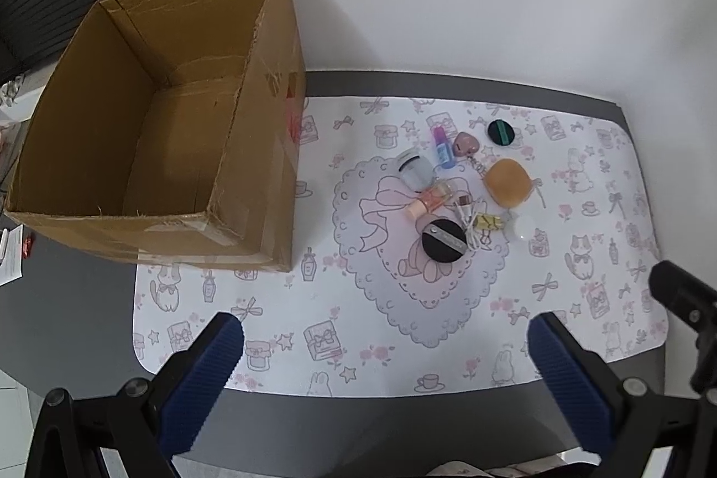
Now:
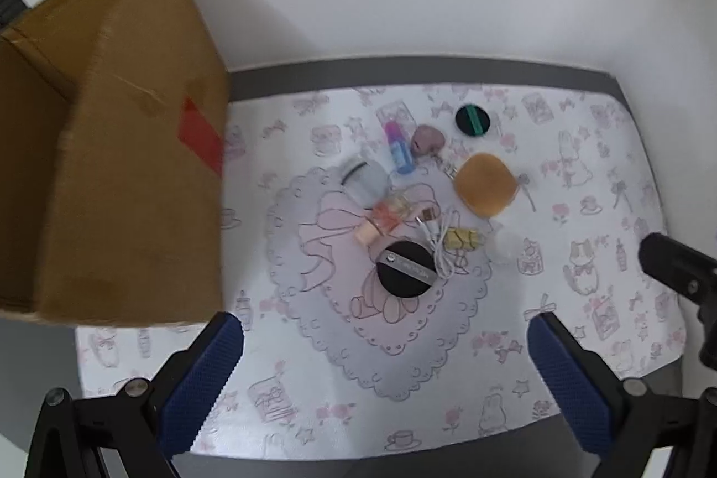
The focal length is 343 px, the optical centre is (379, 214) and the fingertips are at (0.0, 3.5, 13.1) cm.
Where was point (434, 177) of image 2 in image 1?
[468, 173]
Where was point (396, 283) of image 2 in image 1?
[436, 250]
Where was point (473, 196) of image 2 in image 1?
[498, 191]
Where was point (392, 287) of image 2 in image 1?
[432, 254]
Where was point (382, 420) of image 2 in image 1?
[415, 364]
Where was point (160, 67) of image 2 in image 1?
[279, 59]
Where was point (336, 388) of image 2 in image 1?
[380, 332]
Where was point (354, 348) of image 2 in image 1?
[398, 300]
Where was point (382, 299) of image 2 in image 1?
[423, 262]
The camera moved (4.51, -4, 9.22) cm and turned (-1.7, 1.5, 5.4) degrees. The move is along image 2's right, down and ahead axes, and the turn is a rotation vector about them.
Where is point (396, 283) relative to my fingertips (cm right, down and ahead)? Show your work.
Same point in image 1: (436, 250)
Lens distortion: small
Without the rotation = (436, 250) rotated by (1.7, -1.5, -5.4) degrees = (429, 235)
Shift in y = 235 - 283 = -48 px
Pixels from centre = 235 - 214 = 21 px
Depth = (focal length · move down - pixels from centre · move ahead) / shift = (343 · (-4) - 21 · 9.22) / (-48) = (-1372 - 193.62) / (-48) = -1565.62 / (-48) = 32.6 cm
Right of the camera = (x - centre x) · depth / focal length = (396 - 379) · 32.6 / 343 = 1.6 cm
Down from the camera = (y - centre y) · depth / focal length = (283 - 214) · 32.6 / 343 = 6.6 cm
From the fingertips = (right, down, depth) - fingertips = (1.6, 6.6, 32.6) - (0.0, 3.5, 13.1) = (1.6, 3.1, 19.5) cm
If I closed now, would that point be between the fingertips? no
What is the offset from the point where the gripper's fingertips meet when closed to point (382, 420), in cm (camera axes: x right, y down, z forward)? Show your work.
Same point in image 1: (415, 364)
Lens distortion: too large to triangulate
Depth ≈ 28.8 cm
Right of the camera ≈ 0.3 cm
Down from the camera ≈ 19.9 cm
From the fingertips = (right, down, depth) - fingertips = (0.3, 19.9, 28.8) - (0.0, 3.5, 13.1) = (0.3, 16.4, 15.7) cm
If I closed now, would that point be between the fingertips? no
